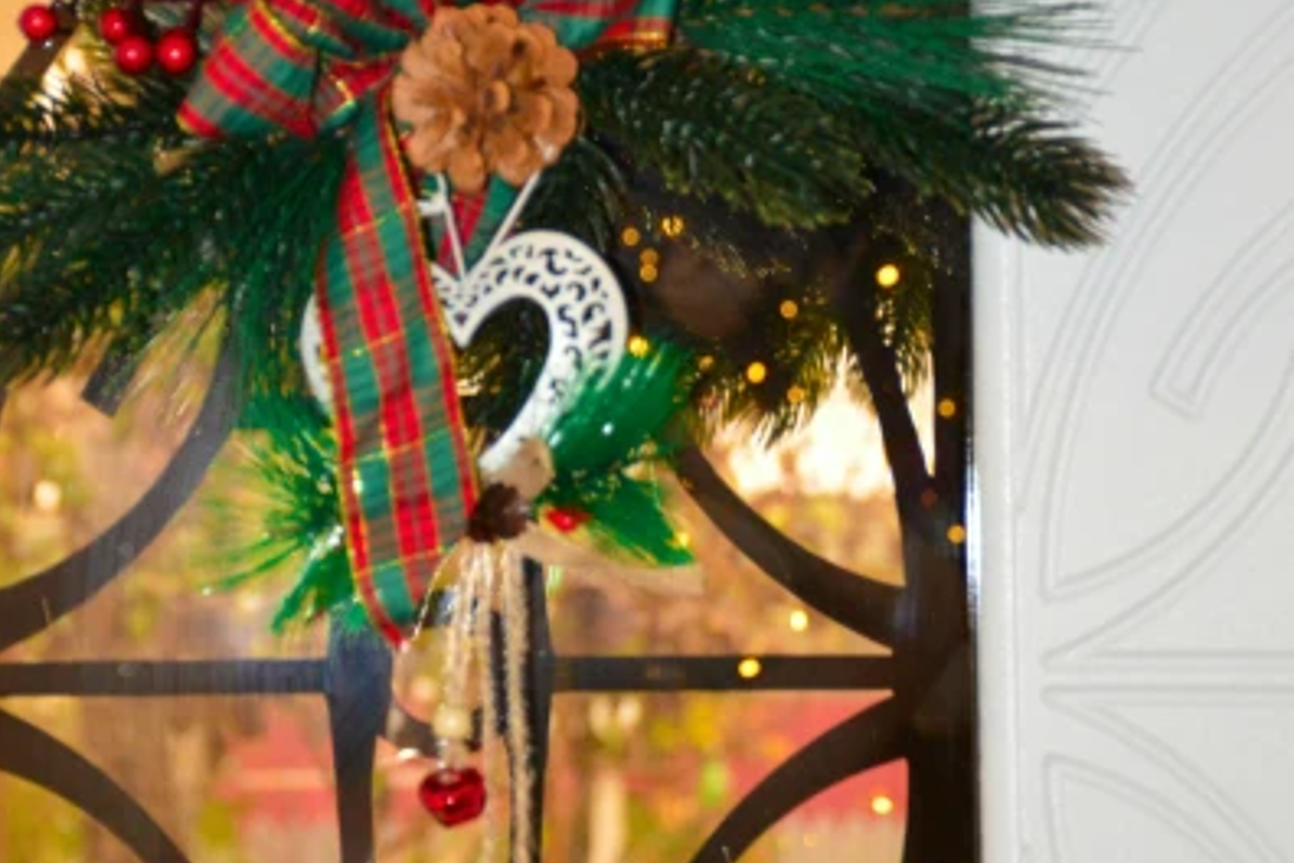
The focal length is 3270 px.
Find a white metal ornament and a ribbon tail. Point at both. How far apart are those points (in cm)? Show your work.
White metal ornament: pixel (488, 292), depth ≈ 103.9 cm
Ribbon tail: pixel (390, 387), depth ≈ 99.9 cm
Offset in the image plane ≈ 4.2 cm
Depth offset = 103.9 - 99.9 = 4.0 cm
Total distance = √(offset in the image plane² + depth offset²) = √(4.2² + 4.0²) = 5.8 cm
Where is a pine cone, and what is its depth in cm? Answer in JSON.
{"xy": [485, 96], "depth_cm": 100.3}
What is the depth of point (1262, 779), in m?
1.152
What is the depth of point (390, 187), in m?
1.008
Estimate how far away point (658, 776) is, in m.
1.159
